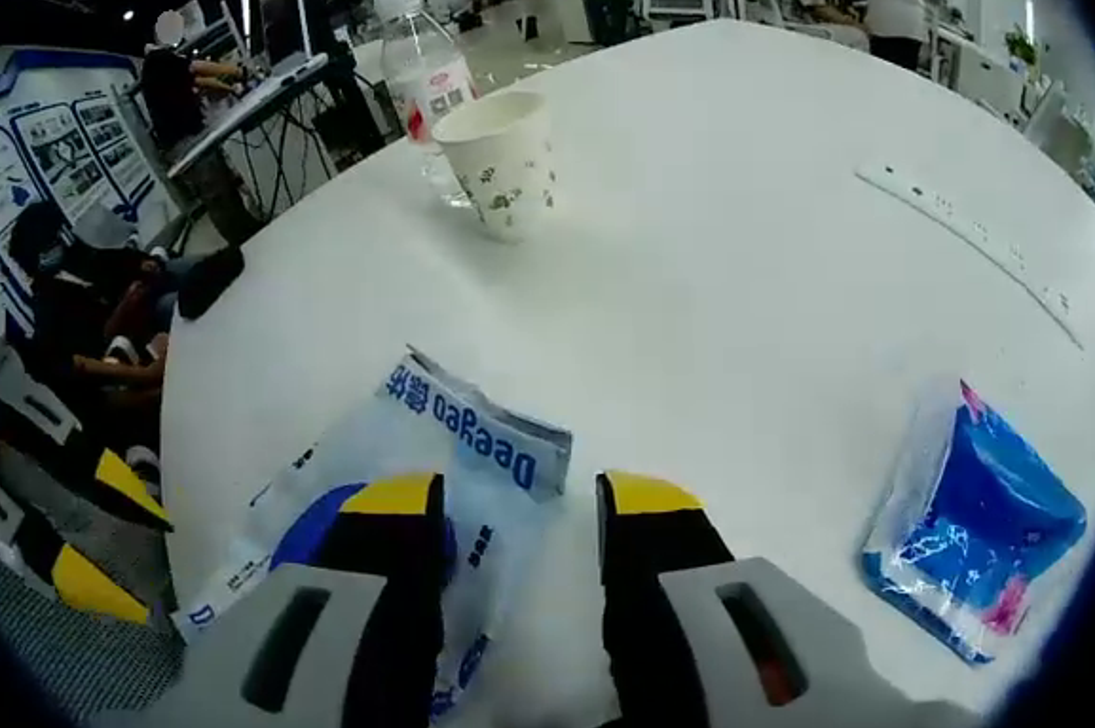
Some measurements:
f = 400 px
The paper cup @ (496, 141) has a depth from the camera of 0.195 metres.
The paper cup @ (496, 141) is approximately 0.054 metres in width.
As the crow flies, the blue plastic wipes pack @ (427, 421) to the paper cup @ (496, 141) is 0.141 metres.
